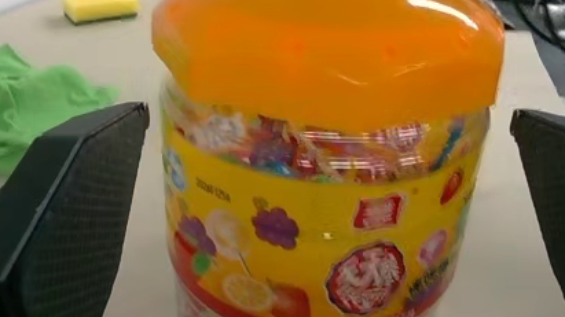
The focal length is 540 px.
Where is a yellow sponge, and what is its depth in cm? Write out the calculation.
Location: (101, 4)
Edges: (64, 10), (137, 0)
Apparent span = √((137 − 64)² + (10 − 0)²) = 74 px
Physical span ≈ 10.2 cm
Depth = focal length × physical span / apparent span = 540 × 10.2 / 74 = 74.4 cm
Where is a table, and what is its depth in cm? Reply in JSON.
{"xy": [545, 212], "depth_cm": 9.1}
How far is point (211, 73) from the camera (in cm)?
17.7
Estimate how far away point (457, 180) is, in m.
0.20
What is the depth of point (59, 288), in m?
0.07
